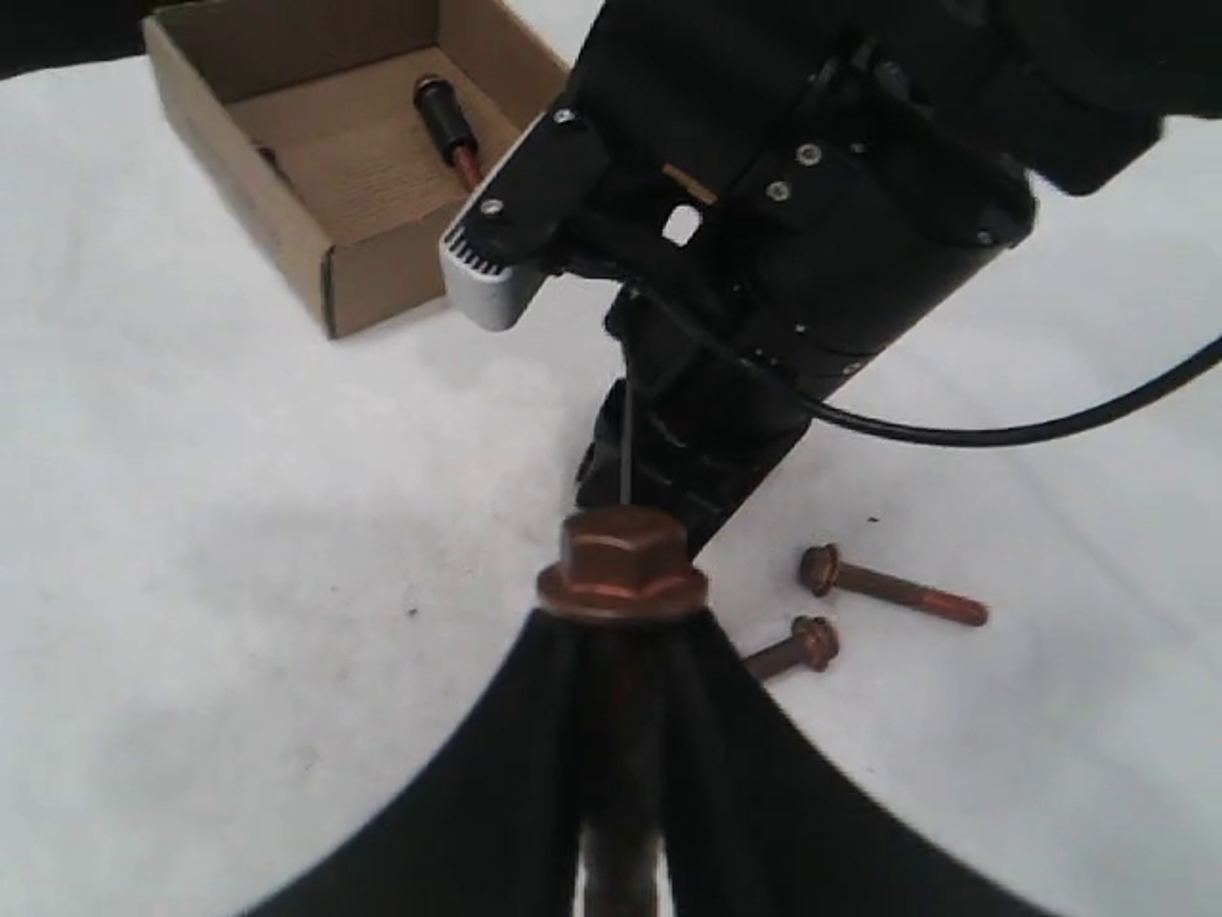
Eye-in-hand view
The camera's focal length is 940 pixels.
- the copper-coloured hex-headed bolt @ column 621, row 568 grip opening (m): 0.017
